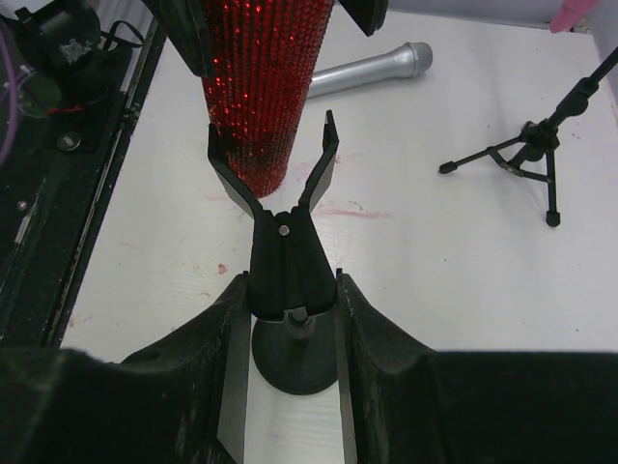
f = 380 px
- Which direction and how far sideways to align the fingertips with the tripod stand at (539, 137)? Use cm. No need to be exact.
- 27 cm to the right
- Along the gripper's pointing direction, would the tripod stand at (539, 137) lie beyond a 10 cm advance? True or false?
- true
